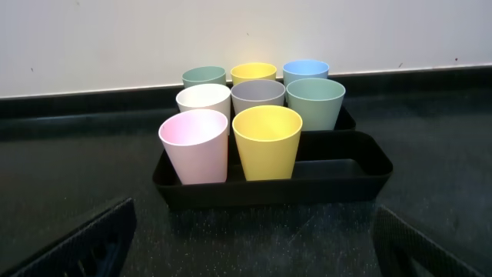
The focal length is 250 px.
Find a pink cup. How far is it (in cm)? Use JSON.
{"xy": [194, 146], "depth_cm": 24.2}
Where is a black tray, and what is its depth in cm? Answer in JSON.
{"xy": [269, 193], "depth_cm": 27.2}
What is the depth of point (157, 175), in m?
0.286
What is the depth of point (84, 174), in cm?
36.2
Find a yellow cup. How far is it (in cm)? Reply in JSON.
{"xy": [267, 142], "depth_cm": 23.7}
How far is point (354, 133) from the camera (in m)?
0.313
